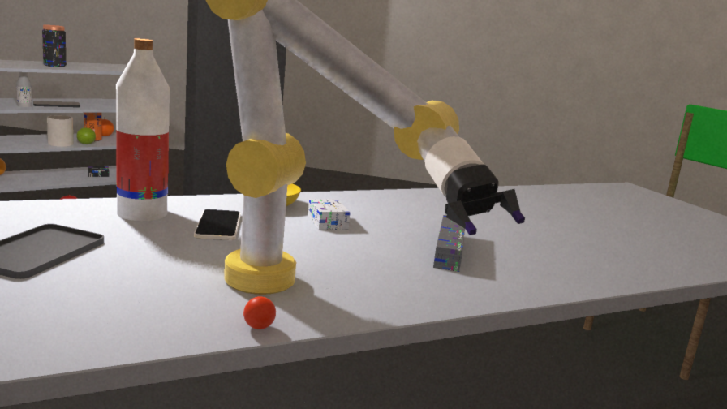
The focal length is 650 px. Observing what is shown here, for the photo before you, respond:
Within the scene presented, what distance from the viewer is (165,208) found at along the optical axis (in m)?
1.191

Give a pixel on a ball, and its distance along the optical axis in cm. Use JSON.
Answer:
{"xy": [260, 312], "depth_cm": 80.0}

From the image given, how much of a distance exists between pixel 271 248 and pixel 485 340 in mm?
1535

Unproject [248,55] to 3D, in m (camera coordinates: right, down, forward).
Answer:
(-0.150, -0.195, 0.852)

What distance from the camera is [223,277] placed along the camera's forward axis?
959 millimetres

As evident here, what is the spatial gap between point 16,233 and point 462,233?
2.423 feet

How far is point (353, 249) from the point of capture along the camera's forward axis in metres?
1.129

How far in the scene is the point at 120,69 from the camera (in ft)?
8.447

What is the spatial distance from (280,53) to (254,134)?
1652 mm

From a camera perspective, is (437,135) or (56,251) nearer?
(437,135)

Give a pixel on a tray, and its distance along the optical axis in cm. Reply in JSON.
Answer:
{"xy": [44, 249], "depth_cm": 98.3}

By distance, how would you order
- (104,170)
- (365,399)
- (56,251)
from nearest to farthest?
(56,251) → (365,399) → (104,170)

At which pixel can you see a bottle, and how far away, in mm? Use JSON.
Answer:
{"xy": [142, 137], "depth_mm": 1114}

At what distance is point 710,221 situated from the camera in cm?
156.6

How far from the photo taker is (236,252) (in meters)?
0.965

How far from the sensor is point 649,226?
146.2cm

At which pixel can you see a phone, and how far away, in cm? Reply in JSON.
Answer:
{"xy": [217, 225], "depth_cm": 115.2}

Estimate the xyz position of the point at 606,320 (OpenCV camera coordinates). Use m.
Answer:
(0.952, 0.456, 2.552)

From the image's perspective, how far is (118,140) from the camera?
1.130 meters

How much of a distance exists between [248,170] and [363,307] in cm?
24.8

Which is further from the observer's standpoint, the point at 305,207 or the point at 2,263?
the point at 305,207
